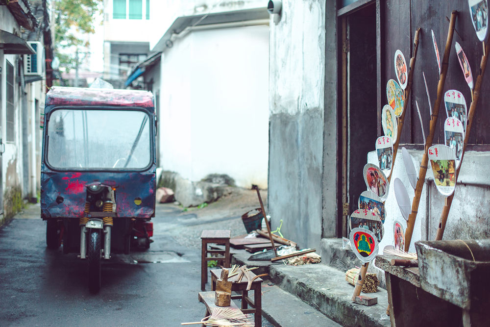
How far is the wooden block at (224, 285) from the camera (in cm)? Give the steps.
Endpoints: (224, 267), (222, 306)
True span ≈ 30.8 cm
Span in the image = √((224 - 222)² + (306 - 267)²) = 39 px
Focal length ≈ 500 px
Distance = focal length × true span / span in the image = 500 × 30.8 / 39 = 394.9 cm
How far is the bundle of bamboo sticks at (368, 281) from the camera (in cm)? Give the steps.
Endpoints: (345, 274), (378, 285)
True span ≈ 33.6 cm
Span in the image = √((378 - 345)² + (285 - 274)²) = 35 px
Distance = focal length × true span / span in the image = 500 × 33.6 / 35 = 480.0 cm
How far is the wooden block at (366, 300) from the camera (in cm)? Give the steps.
Endpoints: (354, 299), (377, 302)
True span ≈ 20.8 cm
Span in the image = √((377 - 354)² + (302 - 299)²) = 23 px
Distance = focal length × true span / span in the image = 500 × 20.8 / 23 = 452.2 cm
